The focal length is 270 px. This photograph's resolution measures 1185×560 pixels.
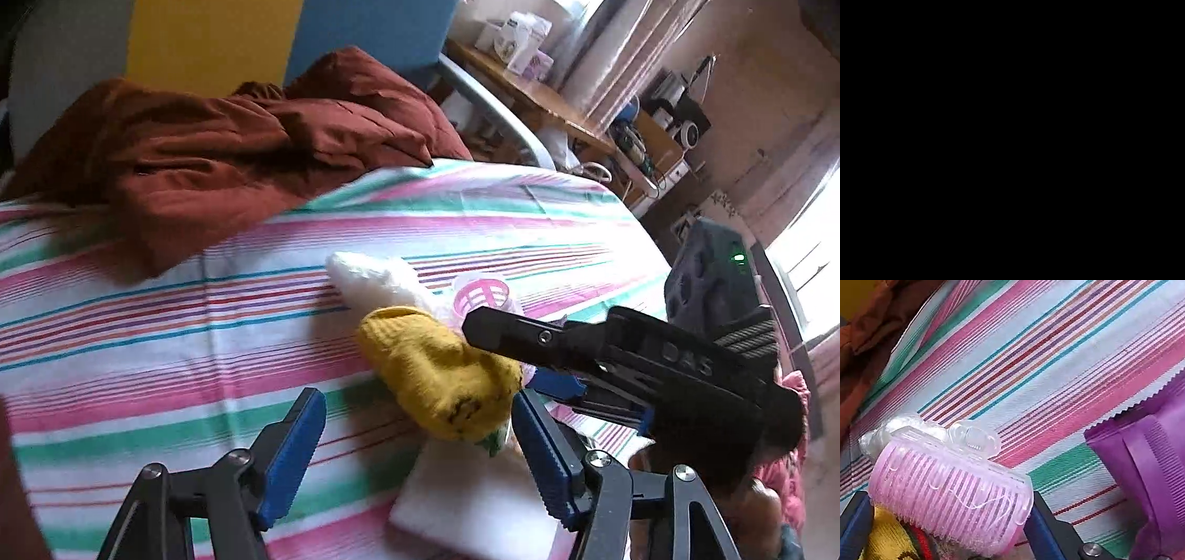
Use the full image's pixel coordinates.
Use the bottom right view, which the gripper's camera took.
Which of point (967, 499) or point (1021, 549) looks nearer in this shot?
point (967, 499)

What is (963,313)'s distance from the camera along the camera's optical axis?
0.19 meters

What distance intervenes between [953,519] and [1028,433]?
6.4 cm

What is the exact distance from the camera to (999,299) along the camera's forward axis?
0.580 ft

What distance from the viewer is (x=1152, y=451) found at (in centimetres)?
8.4

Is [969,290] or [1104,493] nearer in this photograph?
[1104,493]

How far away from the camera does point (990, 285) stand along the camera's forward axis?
0.18 m

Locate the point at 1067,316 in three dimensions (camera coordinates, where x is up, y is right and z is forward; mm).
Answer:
(58, 34, 145)

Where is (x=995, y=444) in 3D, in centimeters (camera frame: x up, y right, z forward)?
(-1.3, -1.0, 14.8)

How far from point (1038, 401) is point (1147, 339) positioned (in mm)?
67

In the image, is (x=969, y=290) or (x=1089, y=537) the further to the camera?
(x=969, y=290)

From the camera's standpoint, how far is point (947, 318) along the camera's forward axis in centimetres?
19.9

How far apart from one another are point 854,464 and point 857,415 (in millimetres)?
52

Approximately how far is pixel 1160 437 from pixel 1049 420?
2.46 inches

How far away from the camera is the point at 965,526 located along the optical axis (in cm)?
9.2

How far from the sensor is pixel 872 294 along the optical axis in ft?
0.67

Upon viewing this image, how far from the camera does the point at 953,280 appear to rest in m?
0.20
